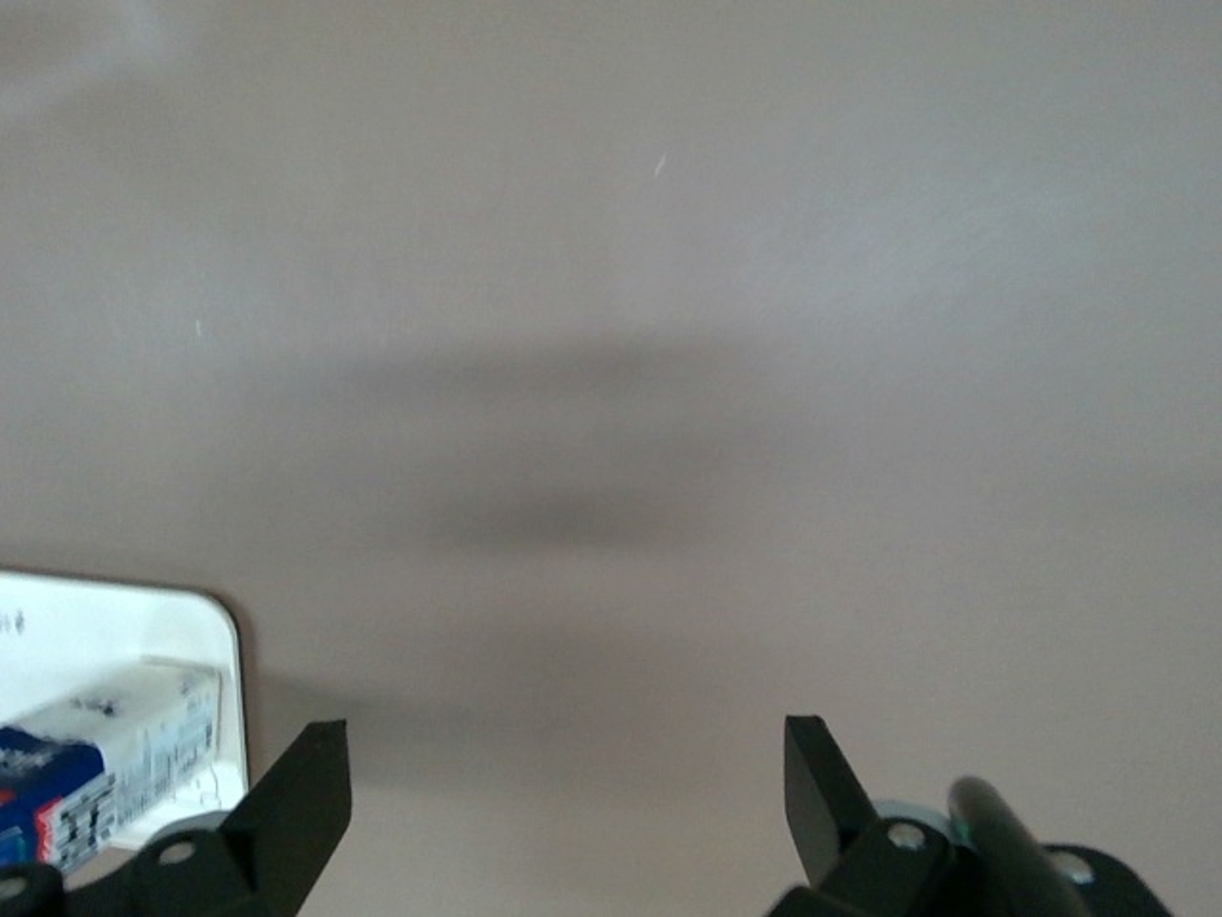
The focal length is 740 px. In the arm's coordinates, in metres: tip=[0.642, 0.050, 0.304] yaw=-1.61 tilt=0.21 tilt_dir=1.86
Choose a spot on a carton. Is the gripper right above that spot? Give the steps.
Carton: at (77, 765)
Where the gripper would land: (690, 469)
Offset right in the picture ≈ -0.342 m
Offset up in the picture ≈ -0.159 m
Picture right, in the arm's axes = (cos(yaw), sin(yaw)) = (cos(-1.61), sin(-1.61)) = (-0.039, -0.999)
Picture up, in the arm's axes = (-sin(yaw), cos(yaw)) = (0.999, -0.039)
Move = offset right × picture right + offset up × picture up = -0.342 × (-0.039, -0.999) + (-0.159) × (0.999, -0.039) = (-0.146, 0.348) m
Goal = tip + move = (0.642, 0.050) + (-0.146, 0.348) = (0.496, 0.398) m
Length of the move = √((-0.146)² + 0.348²) = 0.377 m
Lined up (within 0.02 m)? 0.377 ≥ 0.02, so no
